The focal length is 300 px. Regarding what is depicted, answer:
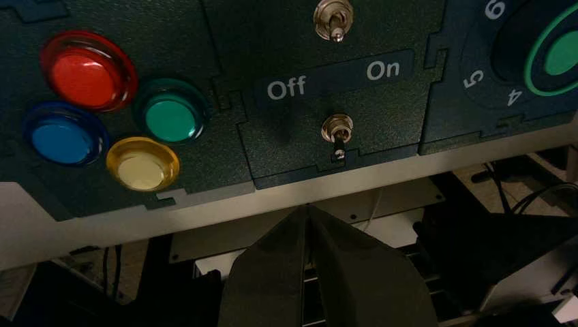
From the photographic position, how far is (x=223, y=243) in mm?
458

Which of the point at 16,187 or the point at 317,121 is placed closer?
the point at 317,121

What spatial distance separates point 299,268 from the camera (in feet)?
0.261

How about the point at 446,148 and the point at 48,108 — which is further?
the point at 446,148

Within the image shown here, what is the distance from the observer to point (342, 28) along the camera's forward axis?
120 millimetres

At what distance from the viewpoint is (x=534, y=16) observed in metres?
0.129

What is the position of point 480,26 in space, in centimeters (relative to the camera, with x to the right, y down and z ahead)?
(9.0, -6.4, 13.6)

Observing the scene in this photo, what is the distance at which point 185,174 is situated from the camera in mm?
157

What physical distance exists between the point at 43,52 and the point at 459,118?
197 mm

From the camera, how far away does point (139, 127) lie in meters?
0.132

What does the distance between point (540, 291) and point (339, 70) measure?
33.7 cm

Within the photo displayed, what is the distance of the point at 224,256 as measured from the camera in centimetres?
44.8

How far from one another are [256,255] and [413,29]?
0.118 m

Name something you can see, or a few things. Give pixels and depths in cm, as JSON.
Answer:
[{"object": "top switch", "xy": [334, 19], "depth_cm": 11.8}]

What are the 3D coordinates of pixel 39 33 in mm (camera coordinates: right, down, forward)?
(-91, -48, 106)

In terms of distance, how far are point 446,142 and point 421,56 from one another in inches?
2.40

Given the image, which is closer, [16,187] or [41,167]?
[41,167]

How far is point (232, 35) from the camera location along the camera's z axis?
4.68 inches
